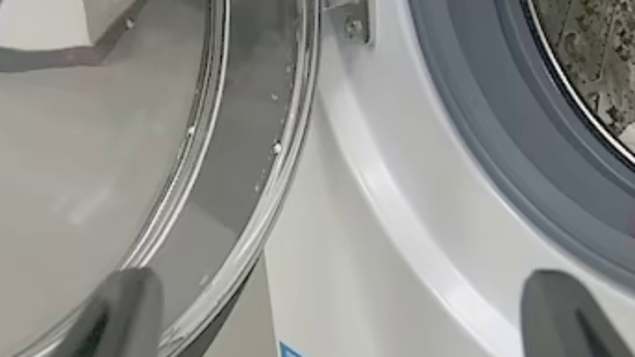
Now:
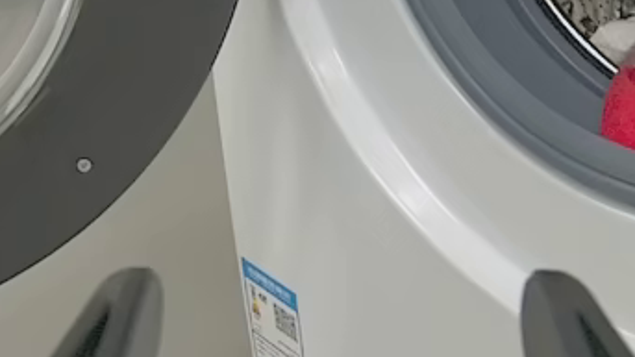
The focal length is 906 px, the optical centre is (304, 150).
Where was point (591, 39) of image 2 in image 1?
[620, 137]
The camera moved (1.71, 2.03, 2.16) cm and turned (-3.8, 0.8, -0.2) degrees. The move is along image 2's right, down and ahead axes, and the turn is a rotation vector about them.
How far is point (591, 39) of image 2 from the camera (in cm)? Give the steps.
In image 1: (620, 137)
Lens distortion: small
Without the rotation = (620, 137) rotated by (3.8, -0.8, 0.2) degrees = (607, 78)
Parallax in y = 78 - 39 = 39 px
Pixels from centre = 78 - 150 = -72 px
Depth = (focal length * move down - pixels from centre * move ahead) / parallax = (906 * 2.03 - (-72) * 2.16) / 39 = (1839.18 - (-155.52)) / 39 = 1994.7 / 39 = 51.1 cm
